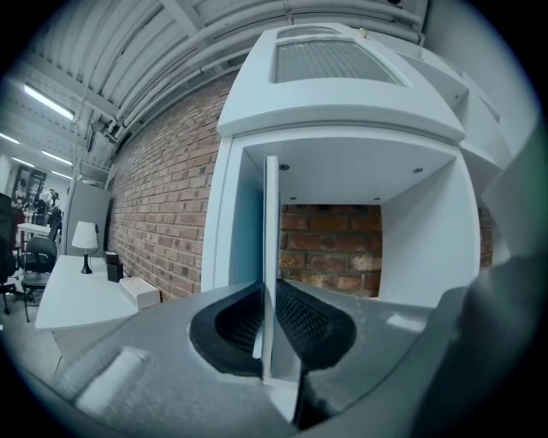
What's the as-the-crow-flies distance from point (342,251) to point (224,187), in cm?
Approximately 36 centimeters
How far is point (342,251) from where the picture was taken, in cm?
Approximately 35 centimeters
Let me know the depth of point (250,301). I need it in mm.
Approximately 88 millimeters
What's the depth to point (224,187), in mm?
Approximately 118 millimeters
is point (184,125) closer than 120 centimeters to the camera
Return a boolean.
True
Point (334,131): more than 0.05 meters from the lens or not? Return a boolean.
True
